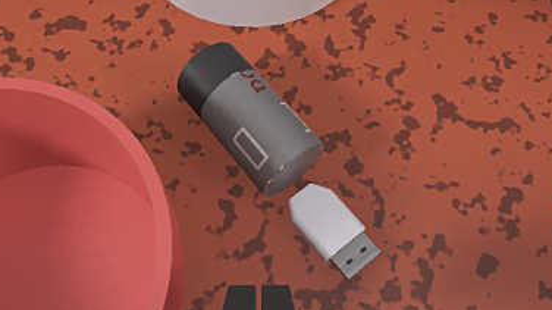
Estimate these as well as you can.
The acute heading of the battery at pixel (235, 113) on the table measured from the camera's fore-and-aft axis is 43°.
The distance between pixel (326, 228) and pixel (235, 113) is 2 inches.
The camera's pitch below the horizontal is 66°.
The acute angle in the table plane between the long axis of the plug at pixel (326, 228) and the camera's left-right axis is 51°.
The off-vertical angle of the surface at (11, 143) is 6°.
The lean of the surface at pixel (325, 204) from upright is 90°.
